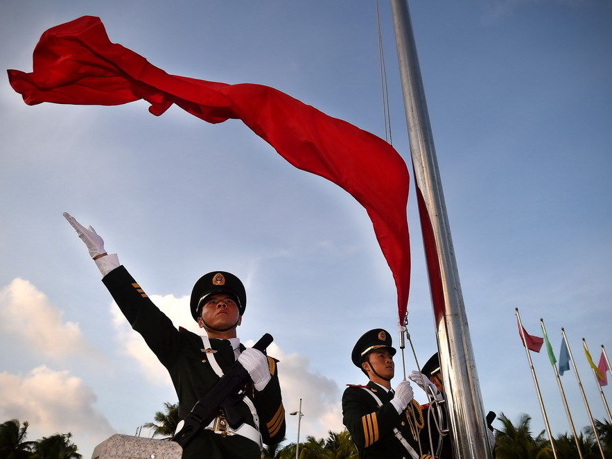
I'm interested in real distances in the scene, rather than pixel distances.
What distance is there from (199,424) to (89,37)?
3.87m

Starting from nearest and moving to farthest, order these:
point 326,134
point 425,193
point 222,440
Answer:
point 222,440, point 425,193, point 326,134

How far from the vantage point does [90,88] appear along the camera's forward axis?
526 centimetres

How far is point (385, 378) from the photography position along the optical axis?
18.1 feet

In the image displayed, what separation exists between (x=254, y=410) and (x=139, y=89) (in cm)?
350

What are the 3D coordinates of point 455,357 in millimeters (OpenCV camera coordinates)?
(984, 844, 3332)

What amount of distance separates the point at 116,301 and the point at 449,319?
2389mm

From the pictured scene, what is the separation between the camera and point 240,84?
516 cm

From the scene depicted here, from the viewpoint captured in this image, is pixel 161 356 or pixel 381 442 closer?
pixel 161 356

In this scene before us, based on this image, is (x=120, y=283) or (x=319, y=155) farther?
(x=319, y=155)

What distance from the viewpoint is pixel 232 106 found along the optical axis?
502cm

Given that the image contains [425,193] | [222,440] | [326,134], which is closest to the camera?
[222,440]

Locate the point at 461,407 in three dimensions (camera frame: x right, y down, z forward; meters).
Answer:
(0.97, 1.11, 3.16)

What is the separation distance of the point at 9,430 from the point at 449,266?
42.8 metres

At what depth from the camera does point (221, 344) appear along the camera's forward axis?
400cm

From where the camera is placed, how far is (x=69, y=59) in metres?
4.98

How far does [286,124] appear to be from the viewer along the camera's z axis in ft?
16.2

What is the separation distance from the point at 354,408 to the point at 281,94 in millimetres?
3231

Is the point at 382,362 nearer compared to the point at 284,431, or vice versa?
the point at 284,431

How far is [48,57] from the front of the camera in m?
5.10

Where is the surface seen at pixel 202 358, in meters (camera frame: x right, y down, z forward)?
(-0.79, 0.98, 3.83)

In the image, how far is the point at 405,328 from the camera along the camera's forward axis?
3939 millimetres

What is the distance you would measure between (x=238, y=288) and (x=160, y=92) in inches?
89.2
